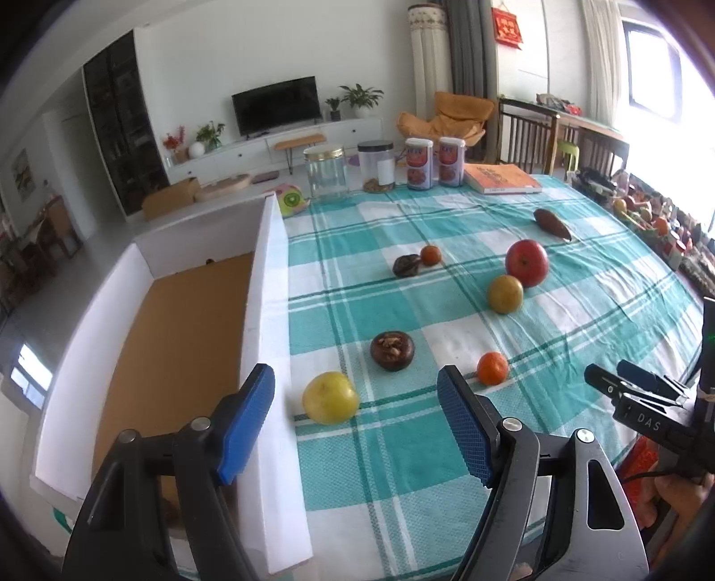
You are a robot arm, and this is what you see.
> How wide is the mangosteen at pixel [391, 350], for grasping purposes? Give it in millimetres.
46
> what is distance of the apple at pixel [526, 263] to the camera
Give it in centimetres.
31.6
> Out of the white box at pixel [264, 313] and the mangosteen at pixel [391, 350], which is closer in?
white box
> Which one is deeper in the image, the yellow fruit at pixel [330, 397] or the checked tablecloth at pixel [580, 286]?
checked tablecloth
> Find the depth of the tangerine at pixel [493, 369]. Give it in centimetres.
23.6
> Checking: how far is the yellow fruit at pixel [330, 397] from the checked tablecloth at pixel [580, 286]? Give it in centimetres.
40.6
